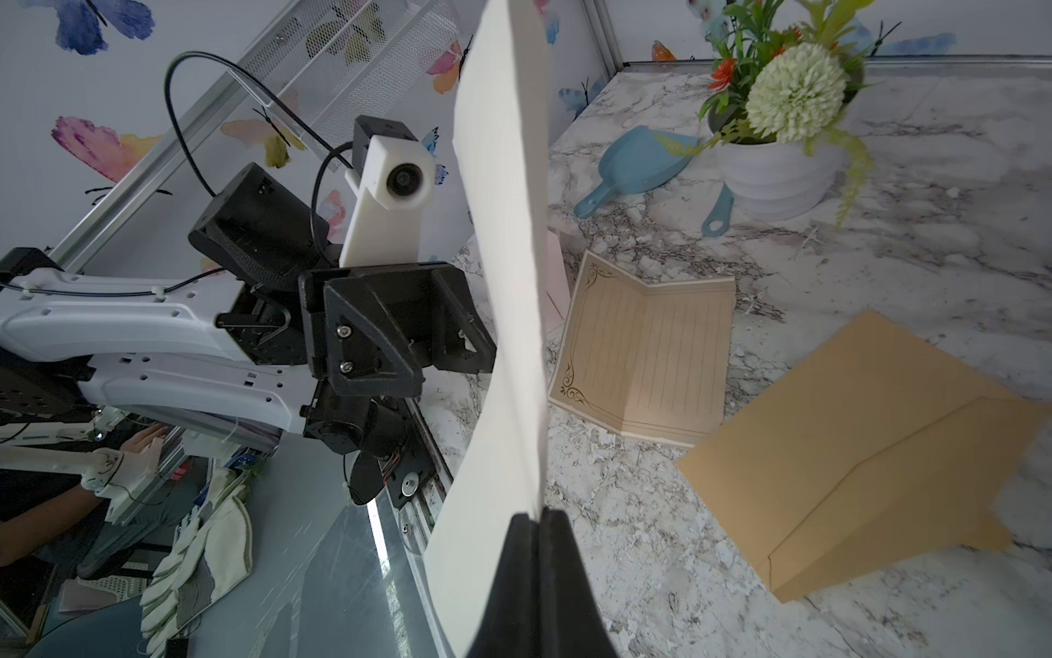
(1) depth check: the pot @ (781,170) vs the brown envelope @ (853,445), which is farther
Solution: pot
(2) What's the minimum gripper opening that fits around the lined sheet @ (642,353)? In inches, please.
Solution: 6.7
